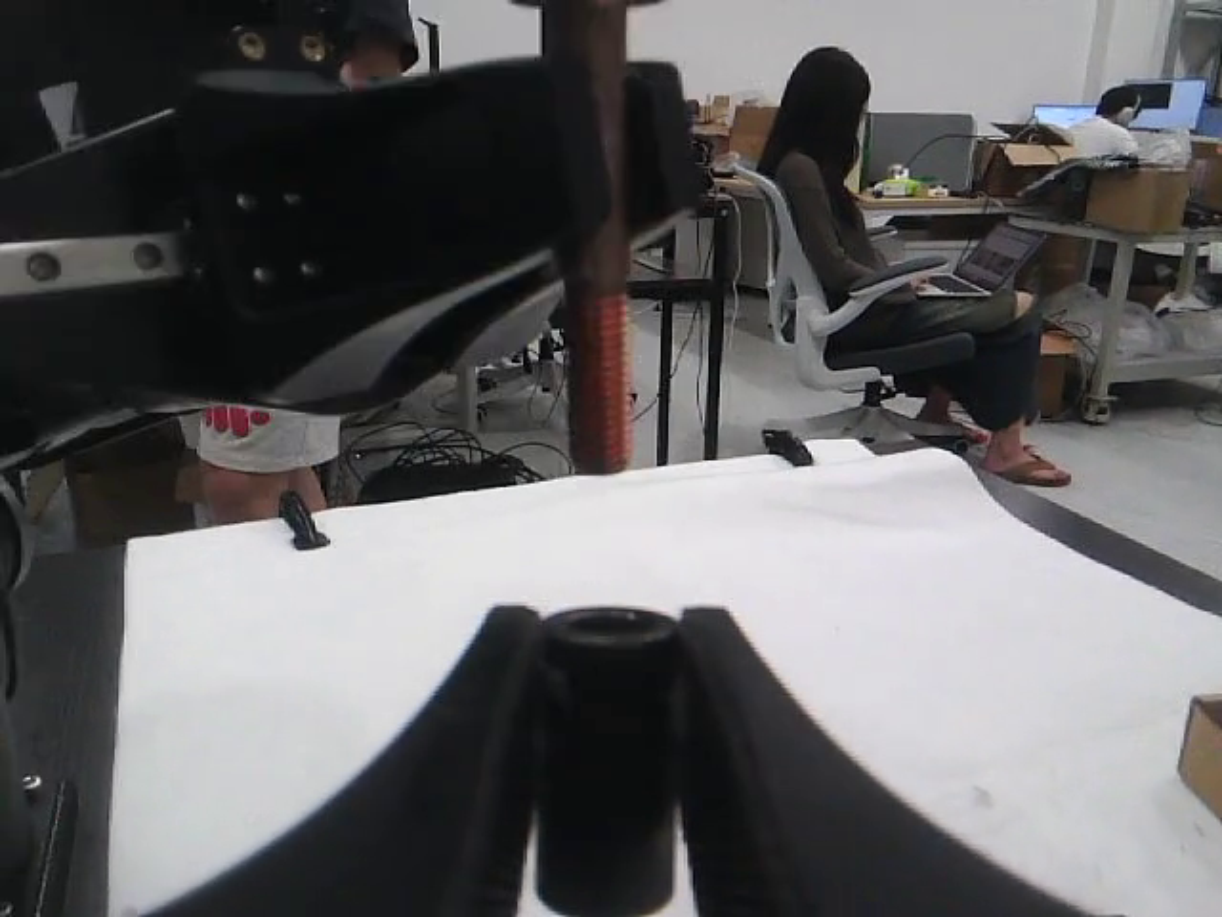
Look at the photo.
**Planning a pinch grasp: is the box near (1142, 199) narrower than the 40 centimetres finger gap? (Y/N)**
Y

